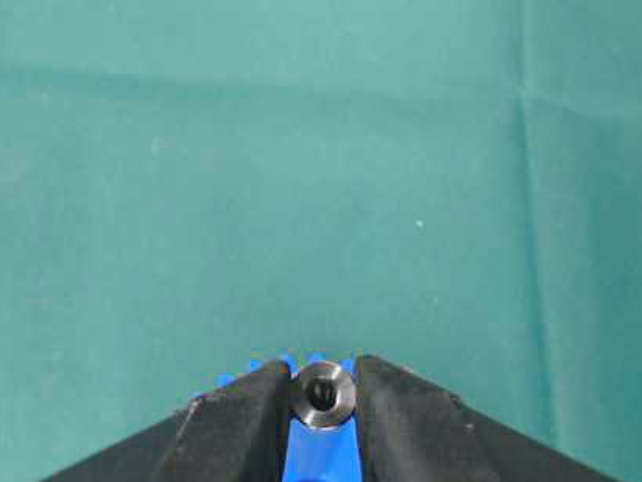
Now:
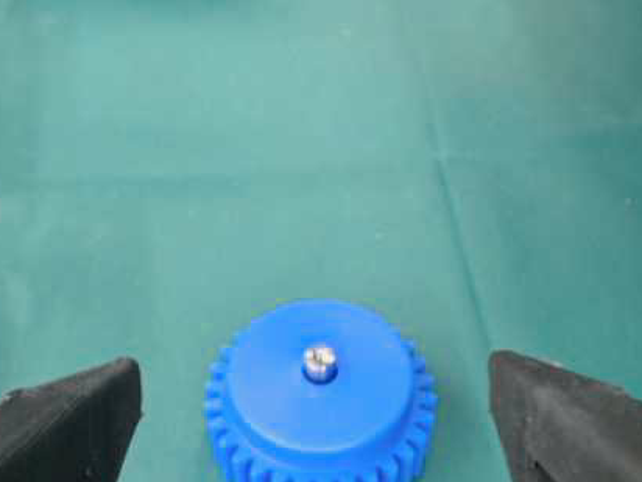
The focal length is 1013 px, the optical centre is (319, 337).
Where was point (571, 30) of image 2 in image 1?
out of view
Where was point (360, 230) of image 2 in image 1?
[395, 202]
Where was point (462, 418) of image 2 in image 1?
out of view
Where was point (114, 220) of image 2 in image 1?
[41, 137]
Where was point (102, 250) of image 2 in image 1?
[18, 189]
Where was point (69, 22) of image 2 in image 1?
out of view
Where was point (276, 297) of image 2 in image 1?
[262, 306]
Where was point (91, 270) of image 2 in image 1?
out of view
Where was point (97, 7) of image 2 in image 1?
out of view
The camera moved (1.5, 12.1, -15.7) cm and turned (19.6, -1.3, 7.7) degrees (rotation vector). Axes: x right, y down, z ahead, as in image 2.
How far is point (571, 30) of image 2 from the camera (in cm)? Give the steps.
In image 1: out of view, so can't triangulate
Depth by eye ≈ 60.8 cm
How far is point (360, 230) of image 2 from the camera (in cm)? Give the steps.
In image 1: (395, 202)
Lens distortion: small
Without the rotation = (395, 202) rotated by (-19.6, 1.3, -7.7) degrees = (424, 541)
Parallax in y = 541 − 230 = 311 px
Pixels from centre = 541 − 337 = 204 px
Depth = (focal length × move down − pixels from centre × move ahead) ÷ parallax = (1013 × 12.1 − 204 × (-15.7)) ÷ 311 = (12257.3 − (-3202.8)) ÷ 311 = 15460.1 ÷ 311 = 49.7 cm
